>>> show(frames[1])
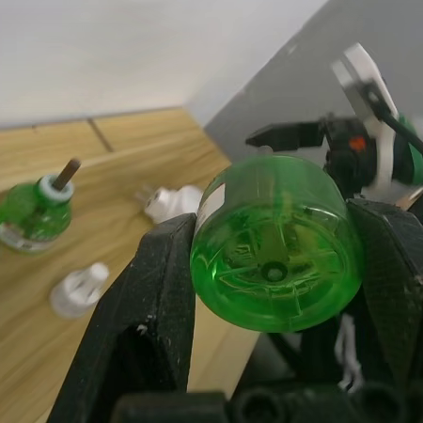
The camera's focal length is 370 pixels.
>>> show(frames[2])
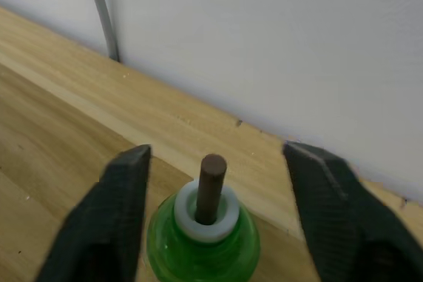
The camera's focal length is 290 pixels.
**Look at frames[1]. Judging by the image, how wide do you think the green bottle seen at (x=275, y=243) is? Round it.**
Around 4 centimeters.

